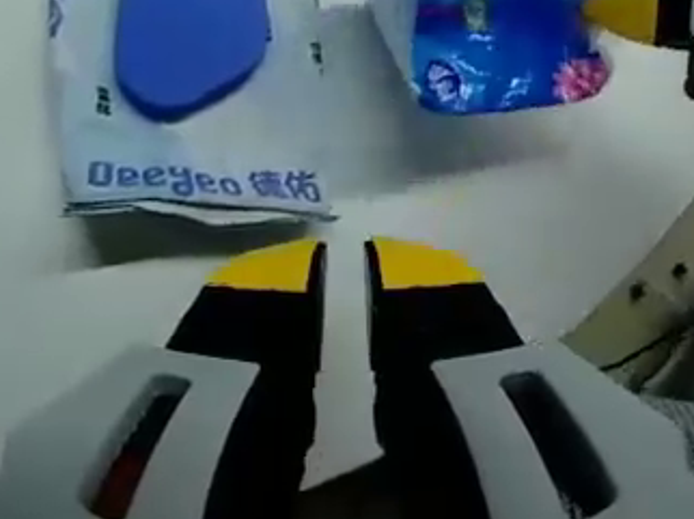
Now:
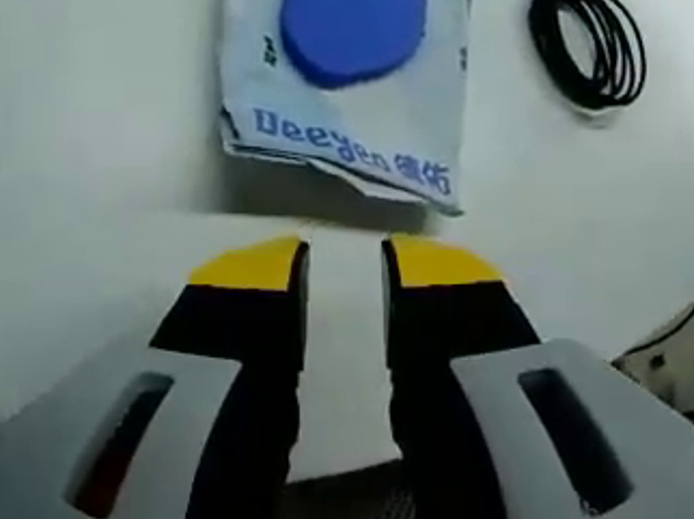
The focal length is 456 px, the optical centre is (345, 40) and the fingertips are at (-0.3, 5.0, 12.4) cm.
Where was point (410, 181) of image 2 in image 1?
[268, 199]
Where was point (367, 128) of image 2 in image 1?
[215, 153]
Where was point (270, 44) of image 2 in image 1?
[104, 93]
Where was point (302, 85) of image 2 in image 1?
[142, 125]
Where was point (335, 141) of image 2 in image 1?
[172, 176]
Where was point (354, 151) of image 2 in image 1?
[195, 182]
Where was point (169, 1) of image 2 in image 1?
[12, 75]
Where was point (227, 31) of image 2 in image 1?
[58, 92]
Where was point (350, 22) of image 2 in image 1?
[186, 47]
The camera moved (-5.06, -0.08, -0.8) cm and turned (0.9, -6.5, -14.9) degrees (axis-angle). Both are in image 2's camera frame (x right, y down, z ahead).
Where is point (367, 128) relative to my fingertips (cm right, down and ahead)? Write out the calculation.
Same point in image 1: (215, 153)
Lens distortion: small
With the camera's turn undone = (215, 153) rotated by (-0.9, 6.5, 14.9) degrees = (244, 127)
Shift in x = 244 - 367 = -123 px
Pixels from centre = 244 - 345 = -101 px
Depth = (focal length × move right - pixels from centre × move ahead) / shift = (456 × (-5.06) - (-101) × (-0.8)) / (-123) = (-2307.36 - 80.8) / (-123) = -2388.16 / (-123) = 19.4 cm
Right of the camera = (x - centre x) × depth / focal length = (367 - 345) × 19.4 / 456 = 0.9 cm
Down from the camera = (y - centre y) × depth / focal length = (128 - 40) × 19.4 / 456 = 3.7 cm
Offset = (right, down, depth) - fingertips = (0.9, 3.7, 19.4) - (-0.3, 5.0, 12.4) = (1.2, -1.3, 7.0) cm
Between the fingers? no
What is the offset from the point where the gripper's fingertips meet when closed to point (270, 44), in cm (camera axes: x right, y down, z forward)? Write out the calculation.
Same point in image 1: (104, 93)
Lens distortion: too large to triangulate
Depth ≈ 18.4 cm
Right of the camera = (x - centre x) × depth / focal length = (270 - 345) × 18.4 / 456 = -3.0 cm
Down from the camera = (y - centre y) × depth / focal length = (44 - 40) × 18.4 / 456 = 0.2 cm
Offset = (right, down, depth) - fingertips = (-3.0, 0.2, 18.4) - (-0.3, 5.0, 12.4) = (-2.7, -4.8, 6.0) cm
Between the fingers? no
